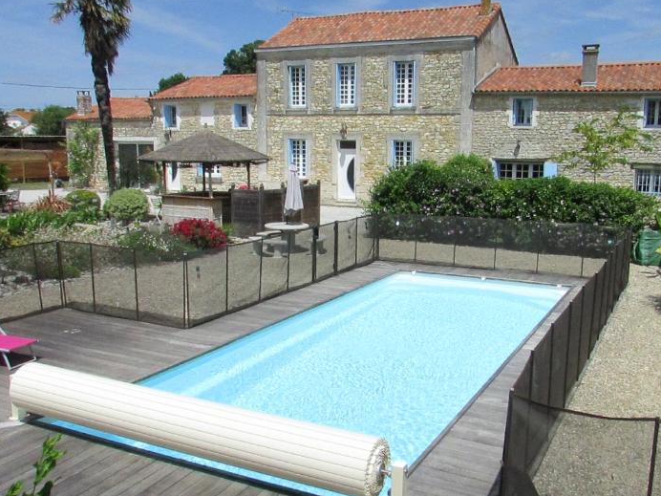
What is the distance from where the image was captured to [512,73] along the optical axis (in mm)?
26111

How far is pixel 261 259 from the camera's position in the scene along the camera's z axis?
40.7ft

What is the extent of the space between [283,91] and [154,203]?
24.4 ft

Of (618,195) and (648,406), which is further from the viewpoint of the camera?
(618,195)

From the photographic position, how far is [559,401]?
7491 millimetres

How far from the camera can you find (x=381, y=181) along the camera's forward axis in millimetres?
21571

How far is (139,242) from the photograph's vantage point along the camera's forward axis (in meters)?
16.1

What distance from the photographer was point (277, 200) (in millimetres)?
20561

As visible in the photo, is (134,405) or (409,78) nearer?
(134,405)

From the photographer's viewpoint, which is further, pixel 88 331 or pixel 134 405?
pixel 88 331

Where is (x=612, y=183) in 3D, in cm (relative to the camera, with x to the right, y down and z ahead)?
(1019, -231, 2355)

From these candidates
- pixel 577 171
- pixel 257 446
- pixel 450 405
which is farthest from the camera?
pixel 577 171

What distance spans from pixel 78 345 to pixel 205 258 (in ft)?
7.64

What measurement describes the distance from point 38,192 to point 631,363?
1271 inches

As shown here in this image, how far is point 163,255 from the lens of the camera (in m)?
10.7

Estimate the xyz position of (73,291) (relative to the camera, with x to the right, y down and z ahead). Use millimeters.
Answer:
(-4389, 739, 11574)

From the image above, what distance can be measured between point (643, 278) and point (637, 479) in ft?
40.1

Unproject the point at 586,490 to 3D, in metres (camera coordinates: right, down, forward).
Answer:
(1.85, 1.75, 4.65)

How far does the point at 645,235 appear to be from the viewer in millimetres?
16840

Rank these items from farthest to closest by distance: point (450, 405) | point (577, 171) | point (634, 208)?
1. point (577, 171)
2. point (634, 208)
3. point (450, 405)

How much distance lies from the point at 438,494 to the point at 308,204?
16.1m

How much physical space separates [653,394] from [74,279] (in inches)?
364

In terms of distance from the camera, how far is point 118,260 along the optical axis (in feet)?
36.0
